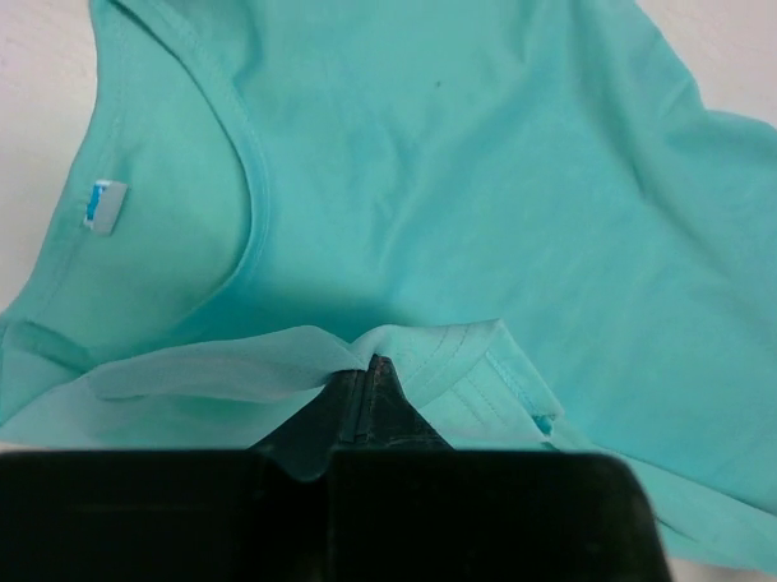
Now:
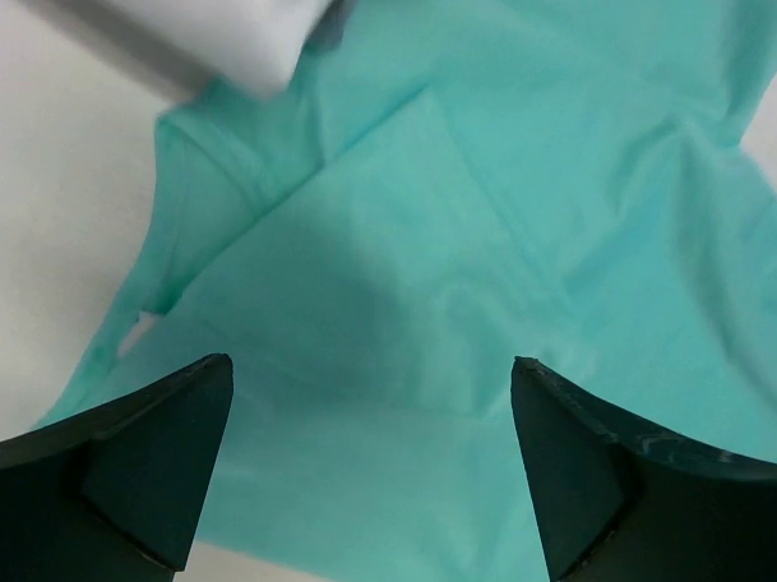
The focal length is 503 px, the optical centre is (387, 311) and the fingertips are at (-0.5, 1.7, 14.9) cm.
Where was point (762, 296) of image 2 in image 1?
[663, 130]
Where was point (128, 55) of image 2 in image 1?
out of view
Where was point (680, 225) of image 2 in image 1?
[579, 66]
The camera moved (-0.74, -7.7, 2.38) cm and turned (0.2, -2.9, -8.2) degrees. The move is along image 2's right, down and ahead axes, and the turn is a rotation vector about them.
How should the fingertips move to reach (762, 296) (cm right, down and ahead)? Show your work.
In image 1: (663, 130)
Lens distortion: small
Without the rotation = (663, 130) rotated by (-0.2, 2.9, 8.2) degrees = (721, 171)
Shift in y = 171 − 296 = -125 px
Pixels from centre = 171 − 311 = -140 px
Depth = (focal length × move down − pixels from centre × move ahead) ÷ shift = (503 × (-7.7) − (-140) × 2.38) ÷ (-125) = (-3873.1 − (-333.2)) ÷ (-125) = -3539.9 ÷ (-125) = 28.3 cm
Right of the camera ≈ 21.4 cm
Down from the camera ≈ -0.8 cm
Offset = (right, down, depth) − fingertips = (21.4, -0.8, 28.3) − (-0.5, 1.7, 14.9) = (21.9, -2.5, 13.4) cm
Between the fingers? no
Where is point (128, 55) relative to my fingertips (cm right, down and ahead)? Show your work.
In image 1: out of view, so can't triangulate
Depth ≈ 19.2 cm
Right of the camera ≈ -10.0 cm
Down from the camera ≈ -9.9 cm
Offset = (right, down, depth) − fingertips = (-10.0, -9.9, 19.2) − (-0.5, 1.7, 14.9) = (-9.5, -11.6, 4.3) cm
Between the fingers? no
